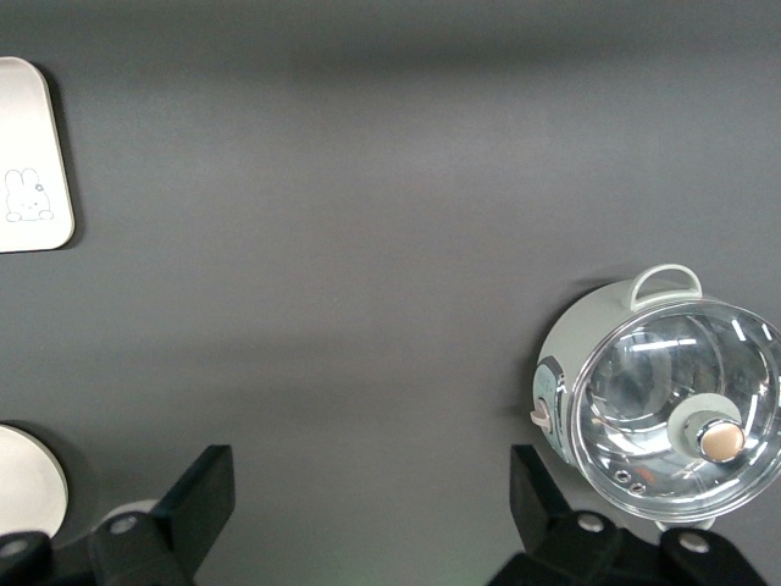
How far does the cartoon animal lie from the point of view of this shot (cm)? 57.7 centimetres
Jaw opening for the cartoon animal (cm)? 4.7 centimetres
